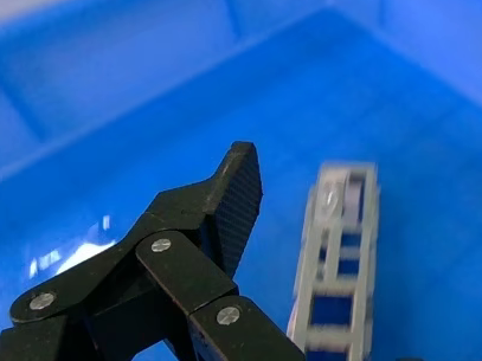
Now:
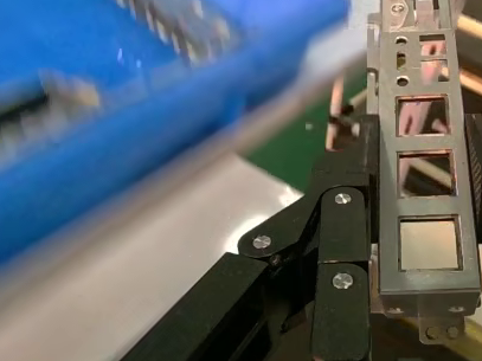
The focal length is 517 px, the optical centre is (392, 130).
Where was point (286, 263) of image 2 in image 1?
on the gripper
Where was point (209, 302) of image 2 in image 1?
on the gripper
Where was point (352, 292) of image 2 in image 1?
on the gripper
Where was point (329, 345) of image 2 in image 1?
on the gripper
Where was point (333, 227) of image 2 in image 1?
on the gripper
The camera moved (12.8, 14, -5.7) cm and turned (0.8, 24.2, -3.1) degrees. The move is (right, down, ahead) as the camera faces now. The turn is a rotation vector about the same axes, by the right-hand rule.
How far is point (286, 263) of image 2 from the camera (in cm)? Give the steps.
Match in image 1: it moves with the camera, so can't triangulate
Estimated depth ≈ 10.5 cm
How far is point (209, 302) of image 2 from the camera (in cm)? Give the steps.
Match in image 1: it moves with the camera, so can't triangulate
Estimated depth ≈ 9.1 cm
